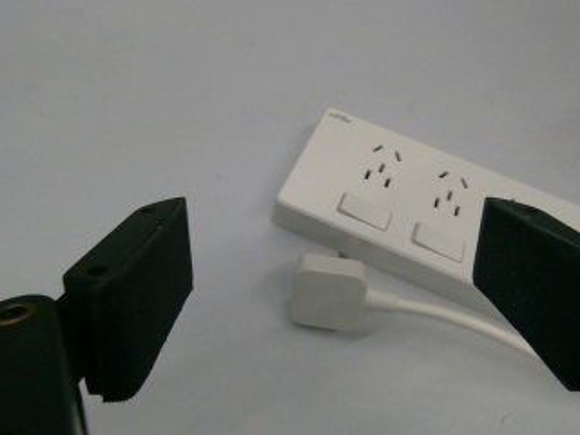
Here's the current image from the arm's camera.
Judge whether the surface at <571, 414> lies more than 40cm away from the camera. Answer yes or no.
no
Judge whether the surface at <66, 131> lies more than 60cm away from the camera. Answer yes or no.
no
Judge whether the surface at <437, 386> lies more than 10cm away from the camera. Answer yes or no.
yes
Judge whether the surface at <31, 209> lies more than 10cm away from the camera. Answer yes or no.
yes
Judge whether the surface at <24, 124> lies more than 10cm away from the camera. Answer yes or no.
yes
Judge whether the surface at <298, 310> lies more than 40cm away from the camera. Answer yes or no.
no
